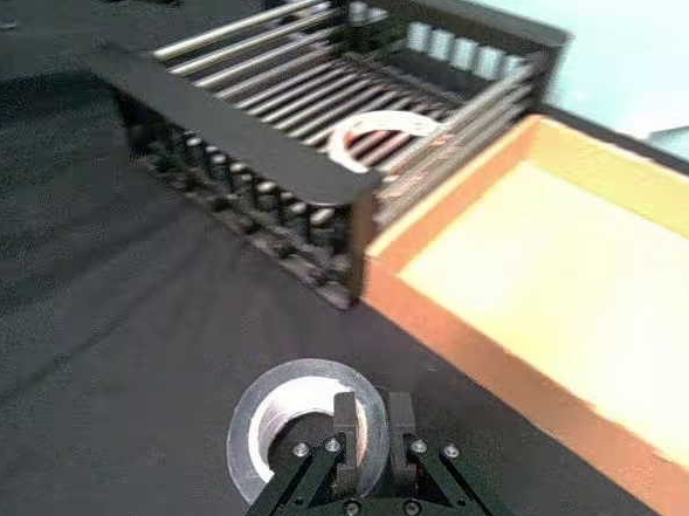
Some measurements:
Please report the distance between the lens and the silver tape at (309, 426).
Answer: Approximately 21.6 centimeters.
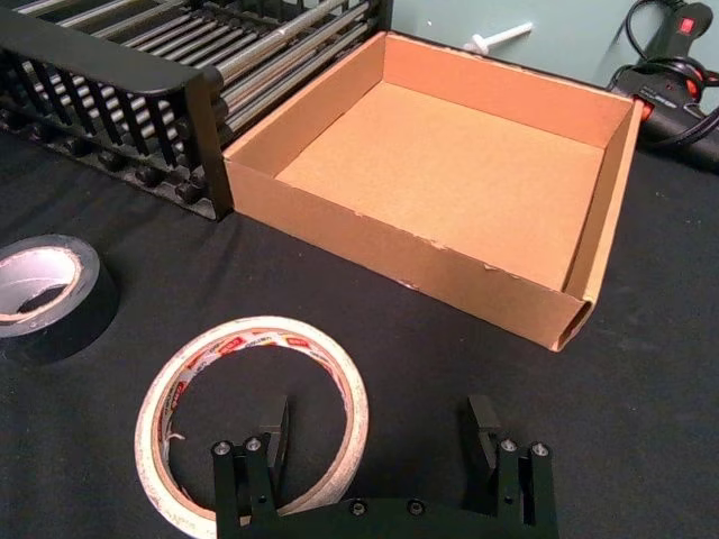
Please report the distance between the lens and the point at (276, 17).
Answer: Approximately 41.0 centimeters.
